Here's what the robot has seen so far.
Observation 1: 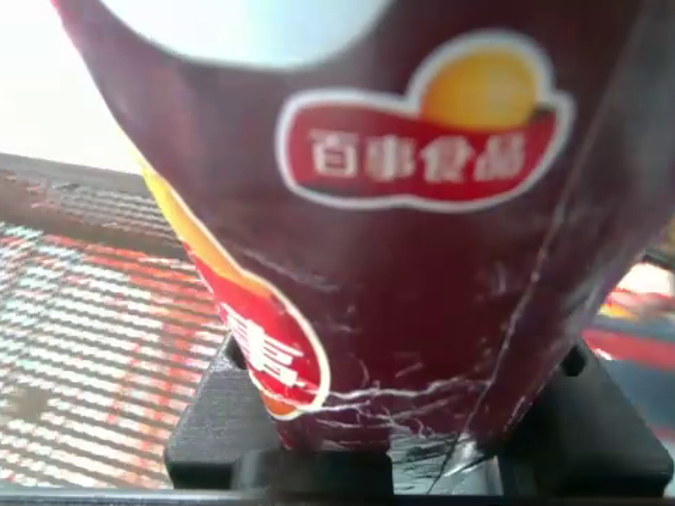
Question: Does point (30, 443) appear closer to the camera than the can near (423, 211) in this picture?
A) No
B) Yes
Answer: A) No

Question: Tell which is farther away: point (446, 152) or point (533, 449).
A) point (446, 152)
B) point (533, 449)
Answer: B) point (533, 449)

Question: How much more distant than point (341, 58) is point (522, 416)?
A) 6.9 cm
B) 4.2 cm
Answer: B) 4.2 cm

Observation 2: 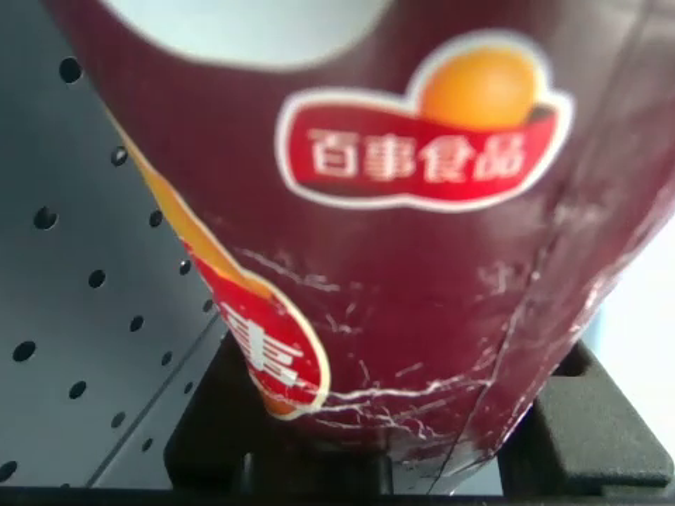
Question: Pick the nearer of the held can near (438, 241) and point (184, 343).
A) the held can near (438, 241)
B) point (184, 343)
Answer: A) the held can near (438, 241)

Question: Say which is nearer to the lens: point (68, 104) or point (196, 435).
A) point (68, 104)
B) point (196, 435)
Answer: B) point (196, 435)

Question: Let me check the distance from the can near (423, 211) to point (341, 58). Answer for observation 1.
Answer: 1.3 cm

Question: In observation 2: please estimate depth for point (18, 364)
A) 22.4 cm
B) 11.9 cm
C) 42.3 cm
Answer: B) 11.9 cm

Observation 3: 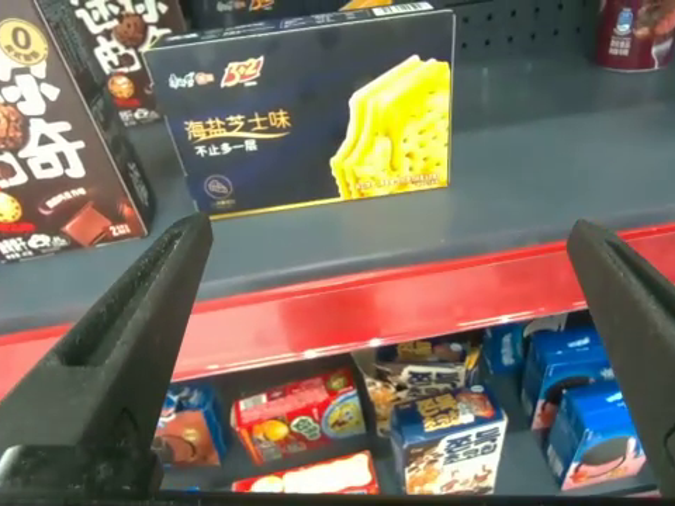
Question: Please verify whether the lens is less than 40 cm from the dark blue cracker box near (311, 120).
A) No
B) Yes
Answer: B) Yes

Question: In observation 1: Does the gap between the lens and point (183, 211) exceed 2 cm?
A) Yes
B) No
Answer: A) Yes

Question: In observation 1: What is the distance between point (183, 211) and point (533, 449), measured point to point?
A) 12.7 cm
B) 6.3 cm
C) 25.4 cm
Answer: B) 6.3 cm

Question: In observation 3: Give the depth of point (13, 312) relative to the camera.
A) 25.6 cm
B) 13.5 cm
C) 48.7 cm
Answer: A) 25.6 cm

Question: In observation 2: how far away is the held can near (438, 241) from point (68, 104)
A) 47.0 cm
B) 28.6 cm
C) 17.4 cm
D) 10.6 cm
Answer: D) 10.6 cm

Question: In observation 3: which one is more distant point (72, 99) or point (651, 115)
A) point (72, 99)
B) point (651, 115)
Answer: B) point (651, 115)

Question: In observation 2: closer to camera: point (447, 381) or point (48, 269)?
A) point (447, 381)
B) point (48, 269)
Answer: A) point (447, 381)

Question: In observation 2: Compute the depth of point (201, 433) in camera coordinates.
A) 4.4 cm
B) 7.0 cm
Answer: B) 7.0 cm

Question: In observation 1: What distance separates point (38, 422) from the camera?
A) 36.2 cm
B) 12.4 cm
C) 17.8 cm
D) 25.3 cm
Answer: A) 36.2 cm

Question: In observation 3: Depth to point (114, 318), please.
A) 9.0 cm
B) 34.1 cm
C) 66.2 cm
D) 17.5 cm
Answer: A) 9.0 cm

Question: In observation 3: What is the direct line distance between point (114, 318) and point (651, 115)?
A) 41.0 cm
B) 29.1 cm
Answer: A) 41.0 cm

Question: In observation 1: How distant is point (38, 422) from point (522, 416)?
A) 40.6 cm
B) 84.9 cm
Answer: A) 40.6 cm

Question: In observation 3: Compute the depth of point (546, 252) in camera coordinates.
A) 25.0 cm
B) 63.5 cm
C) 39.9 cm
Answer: A) 25.0 cm

